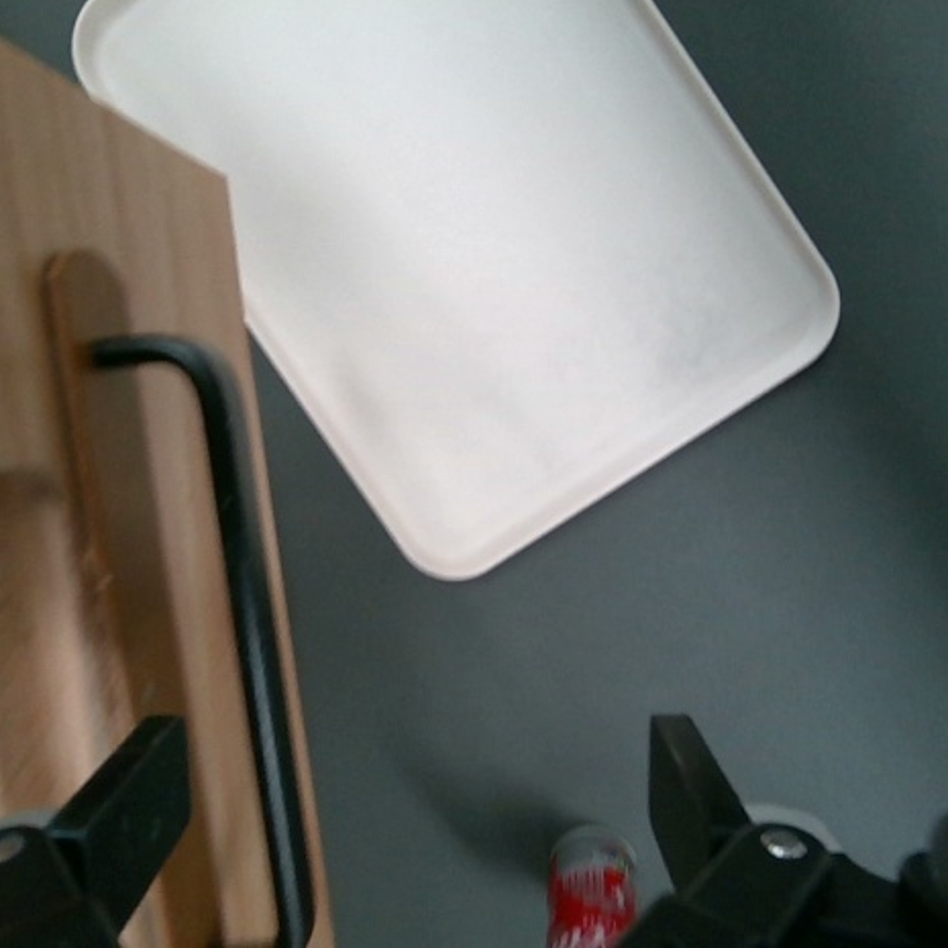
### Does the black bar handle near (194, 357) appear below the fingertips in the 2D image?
No.

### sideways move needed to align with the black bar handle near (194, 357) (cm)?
4.7 centimetres to the left, roughly.

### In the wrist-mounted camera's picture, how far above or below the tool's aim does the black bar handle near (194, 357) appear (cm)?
It's 7.3 centimetres up.

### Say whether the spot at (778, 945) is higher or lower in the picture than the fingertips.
The spot at (778, 945) is lower in the picture.

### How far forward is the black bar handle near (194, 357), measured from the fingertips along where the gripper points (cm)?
About 2.1 centimetres, forward only.

